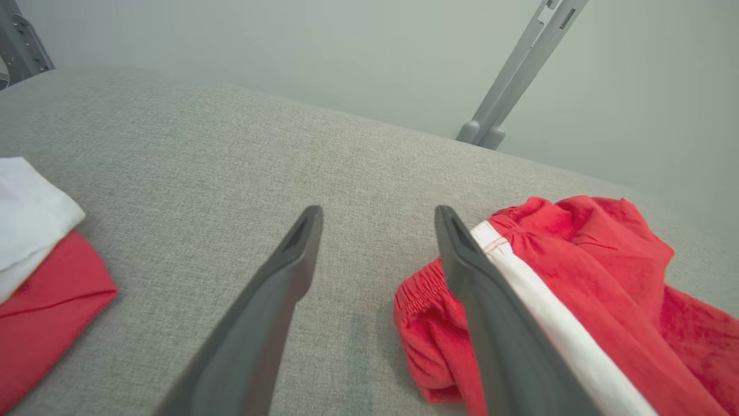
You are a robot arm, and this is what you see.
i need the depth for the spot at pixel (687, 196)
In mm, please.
787
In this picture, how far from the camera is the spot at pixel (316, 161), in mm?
260
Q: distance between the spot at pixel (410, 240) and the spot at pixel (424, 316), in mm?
84
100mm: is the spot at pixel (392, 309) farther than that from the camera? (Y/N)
Y
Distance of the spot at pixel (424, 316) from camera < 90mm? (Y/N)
N
